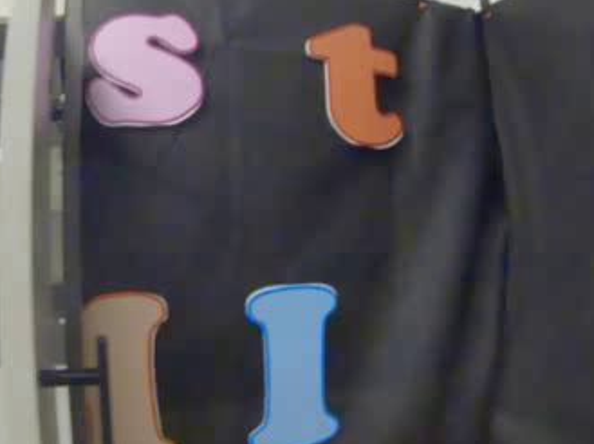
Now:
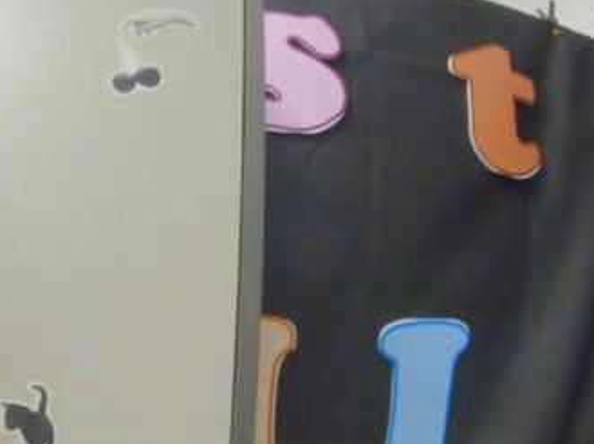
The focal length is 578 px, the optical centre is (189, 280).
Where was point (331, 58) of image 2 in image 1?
[188, 53]
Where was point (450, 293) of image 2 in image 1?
[315, 259]
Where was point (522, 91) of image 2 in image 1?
[383, 65]
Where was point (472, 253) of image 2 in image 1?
[336, 221]
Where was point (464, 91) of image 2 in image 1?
[322, 71]
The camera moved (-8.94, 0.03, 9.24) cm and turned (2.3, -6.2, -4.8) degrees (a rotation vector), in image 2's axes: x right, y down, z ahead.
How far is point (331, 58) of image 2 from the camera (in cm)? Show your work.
In image 1: (188, 53)
Lens distortion: too large to triangulate
Depth by eye: about 82.8 cm
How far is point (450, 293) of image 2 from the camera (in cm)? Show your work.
In image 1: (315, 259)
Lens distortion: too large to triangulate
Depth by eye: about 83.0 cm
